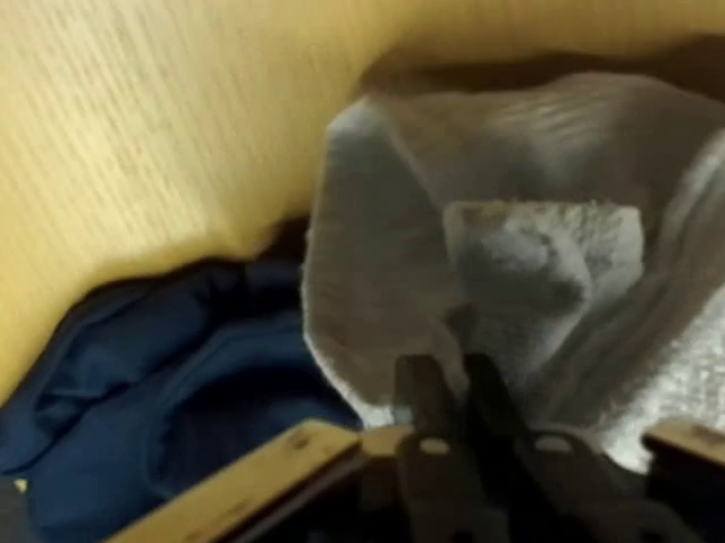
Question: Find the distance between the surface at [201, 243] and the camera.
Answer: 32.8 cm

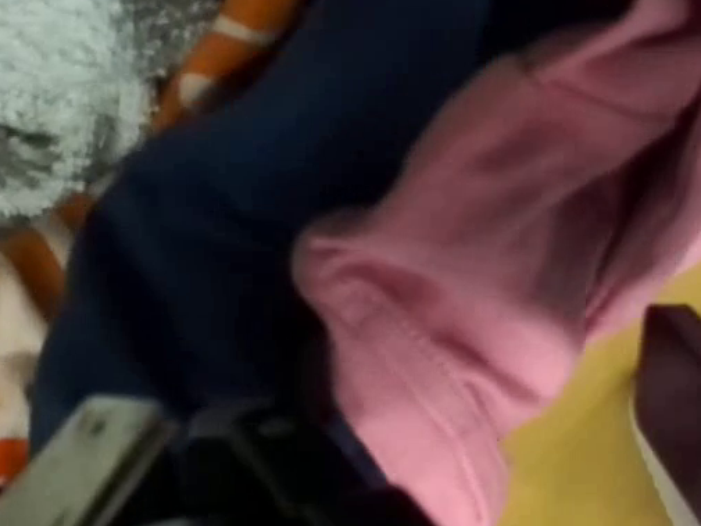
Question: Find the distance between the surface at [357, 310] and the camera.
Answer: 15.5 cm

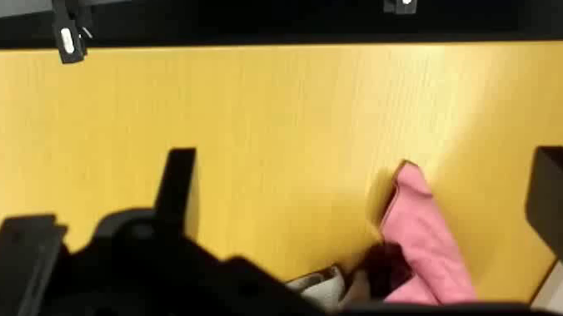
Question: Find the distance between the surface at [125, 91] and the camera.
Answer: 54.3 cm

